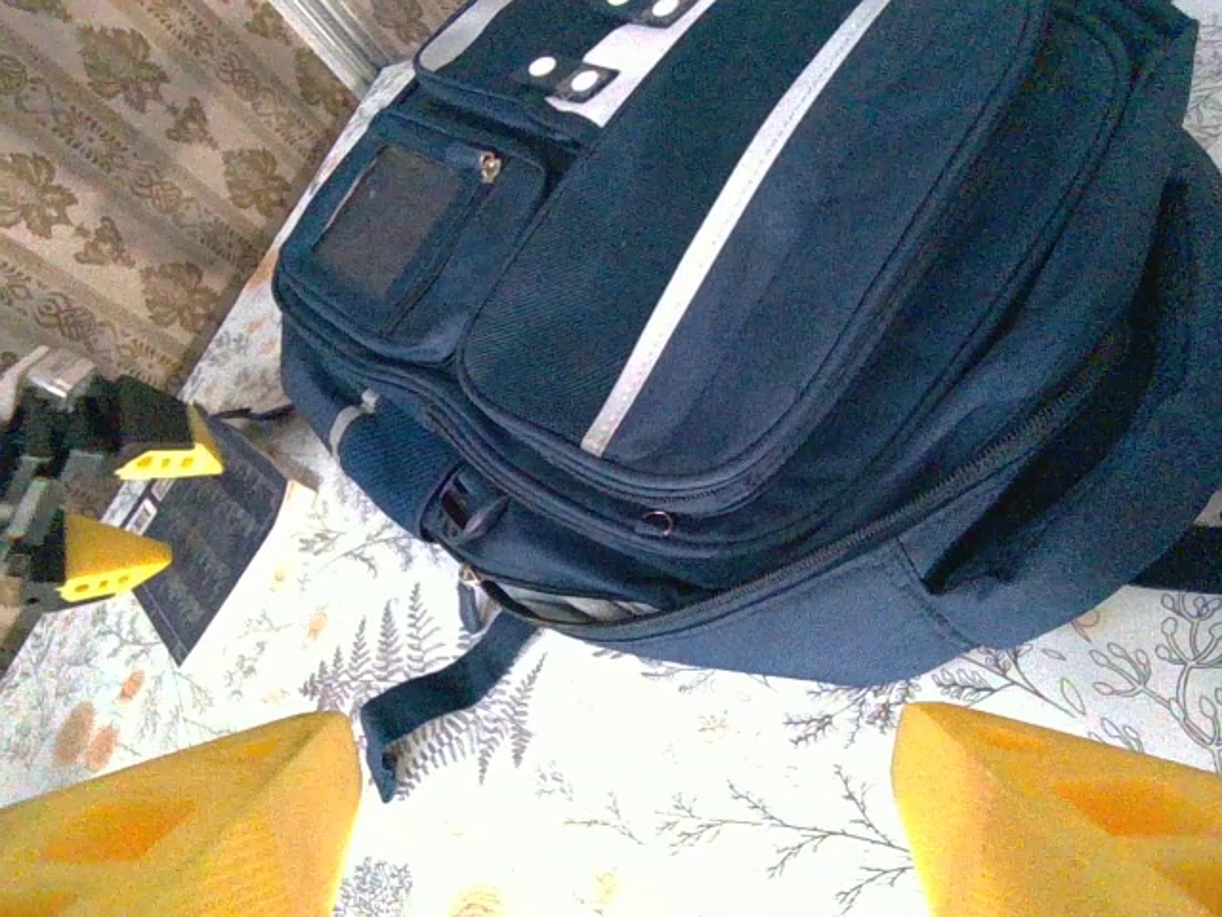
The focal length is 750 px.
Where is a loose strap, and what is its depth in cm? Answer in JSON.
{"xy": [428, 698], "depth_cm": 33.4}
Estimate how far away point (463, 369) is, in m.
0.305
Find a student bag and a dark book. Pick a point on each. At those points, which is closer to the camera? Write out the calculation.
Student bag: pixel (764, 285), depth ≈ 24.5 cm
Dark book: pixel (212, 545), depth ≈ 48.4 cm
Compare the depths: 24.5 < 48.4
Closer: student bag
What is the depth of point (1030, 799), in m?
0.066
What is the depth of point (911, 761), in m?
0.089
